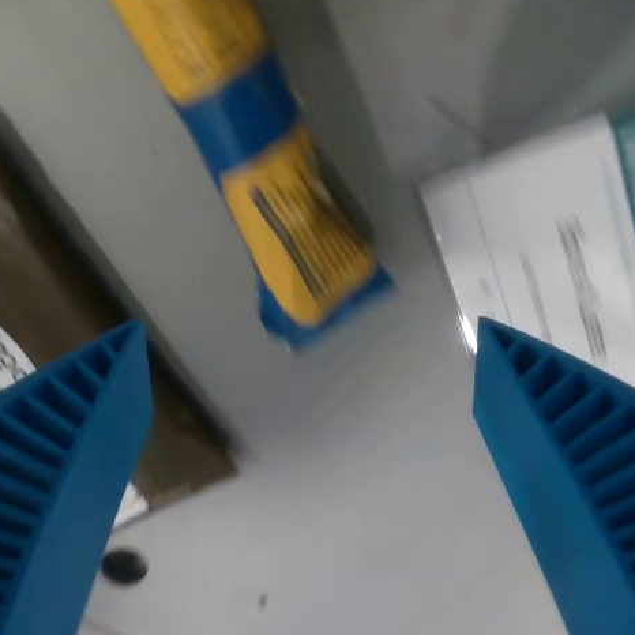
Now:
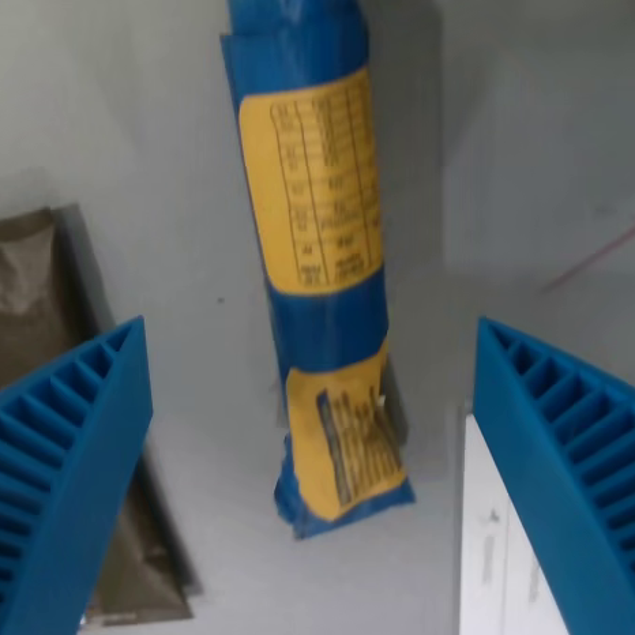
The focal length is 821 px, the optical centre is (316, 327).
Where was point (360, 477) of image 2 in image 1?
[325, 268]
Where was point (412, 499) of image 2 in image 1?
[391, 284]
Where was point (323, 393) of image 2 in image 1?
[256, 191]
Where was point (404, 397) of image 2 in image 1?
[357, 192]
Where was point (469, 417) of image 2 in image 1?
[428, 192]
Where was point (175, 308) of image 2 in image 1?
[115, 173]
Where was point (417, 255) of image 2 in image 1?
[316, 40]
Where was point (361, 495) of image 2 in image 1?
[333, 288]
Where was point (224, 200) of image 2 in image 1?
[118, 49]
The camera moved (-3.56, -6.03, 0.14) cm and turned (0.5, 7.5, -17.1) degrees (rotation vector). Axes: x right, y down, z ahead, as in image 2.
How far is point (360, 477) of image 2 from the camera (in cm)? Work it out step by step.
Same point in image 1: (325, 268)
Lens distortion: small
Corrected for the turn = (325, 268) rotated by (-0.5, -7.5, 17.1) degrees = (235, 264)
Disparity in y = 264 - 477 = -213 px
Pixels from centre = 264 - 327 = -63 px
Depth = (focal length * move down - pixels from centre * move ahead) / disparity = (821 * (-6.03) - (-63) * 0.14) / (-213) = (-4950.63 - (-8.82)) / (-213) = -4941.81 / (-213) = 23.2 cm
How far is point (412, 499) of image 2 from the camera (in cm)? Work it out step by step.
Same point in image 1: (391, 284)
Lens distortion: small
Corrected for the turn = (391, 284) rotated by (-0.5, -7.5, 17.1) degrees = (293, 299)
Disparity in y = 299 - 499 = -200 px
Pixels from centre = 299 - 327 = -28 px
Depth = (focal length * move down - pixels from centre * move ahead) / disparity = (821 * (-6.03) - (-28) * 0.14) / (-200) = (-4950.63 - (-3.92)) / (-200) = -4946.71 / (-200) = 24.7 cm
